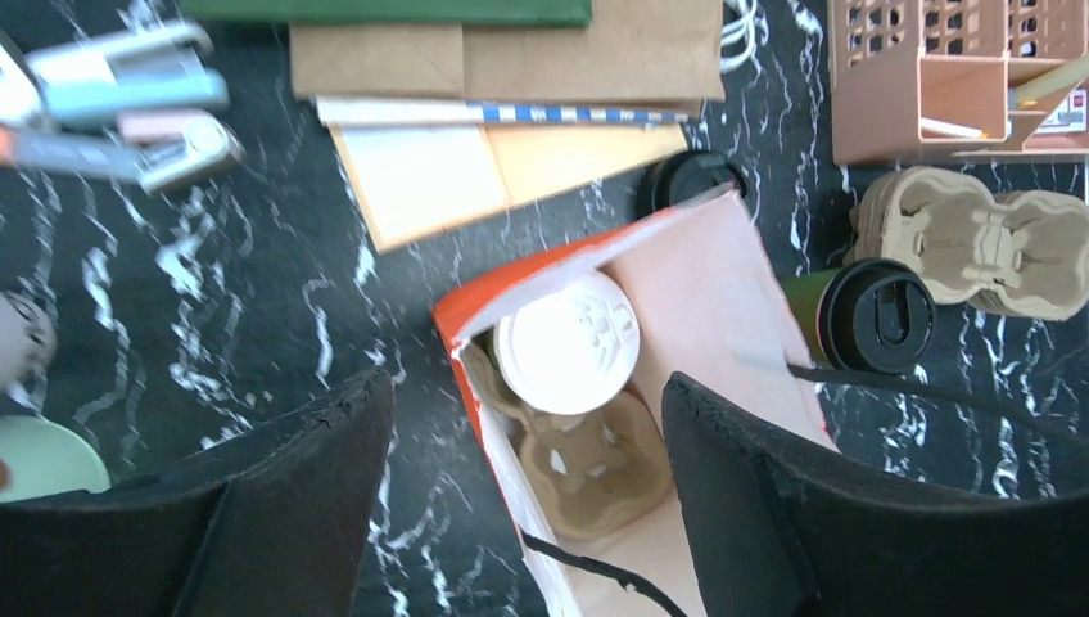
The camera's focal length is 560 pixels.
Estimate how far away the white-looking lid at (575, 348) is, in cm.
33.1
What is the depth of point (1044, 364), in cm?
56.4
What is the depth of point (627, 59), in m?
0.400
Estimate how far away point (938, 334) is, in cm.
53.4
